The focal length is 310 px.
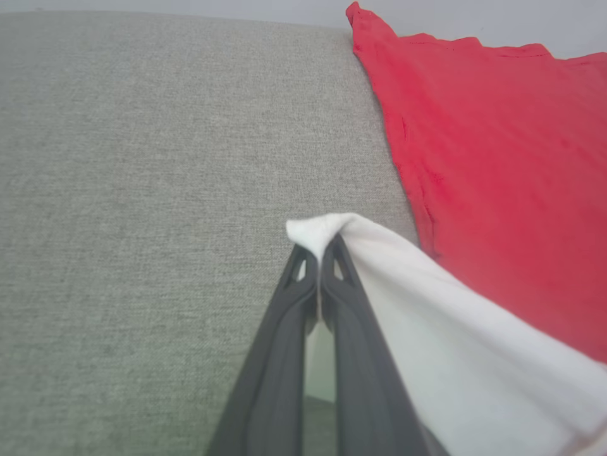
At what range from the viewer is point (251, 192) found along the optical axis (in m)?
0.17

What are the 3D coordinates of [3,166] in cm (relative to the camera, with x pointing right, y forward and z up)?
(-15.7, 16.7, 3.2)

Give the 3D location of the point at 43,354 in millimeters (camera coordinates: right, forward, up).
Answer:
(-97, 121, -47)

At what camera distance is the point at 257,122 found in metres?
0.20

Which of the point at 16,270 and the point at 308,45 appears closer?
the point at 16,270

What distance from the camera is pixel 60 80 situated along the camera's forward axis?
8.43 inches

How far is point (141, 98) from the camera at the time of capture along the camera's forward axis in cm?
20.6

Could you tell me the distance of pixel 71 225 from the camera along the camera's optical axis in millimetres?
149

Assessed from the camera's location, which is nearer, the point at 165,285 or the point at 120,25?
the point at 165,285

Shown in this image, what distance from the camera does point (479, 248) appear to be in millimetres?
151

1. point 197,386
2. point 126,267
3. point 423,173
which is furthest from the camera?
point 423,173

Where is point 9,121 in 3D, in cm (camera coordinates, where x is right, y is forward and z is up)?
(-17.5, 18.7, 6.3)

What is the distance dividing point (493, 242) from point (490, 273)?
0.02 metres

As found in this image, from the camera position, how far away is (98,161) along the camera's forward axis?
0.563ft

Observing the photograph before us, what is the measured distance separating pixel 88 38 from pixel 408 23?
0.43m

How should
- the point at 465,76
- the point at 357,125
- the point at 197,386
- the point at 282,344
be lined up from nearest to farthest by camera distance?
the point at 282,344, the point at 197,386, the point at 357,125, the point at 465,76

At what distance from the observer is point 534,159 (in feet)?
0.62

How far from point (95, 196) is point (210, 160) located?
0.06 metres

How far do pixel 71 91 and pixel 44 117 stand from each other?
0.093ft

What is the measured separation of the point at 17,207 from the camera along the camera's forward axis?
0.15 meters

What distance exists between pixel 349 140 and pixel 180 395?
158 mm
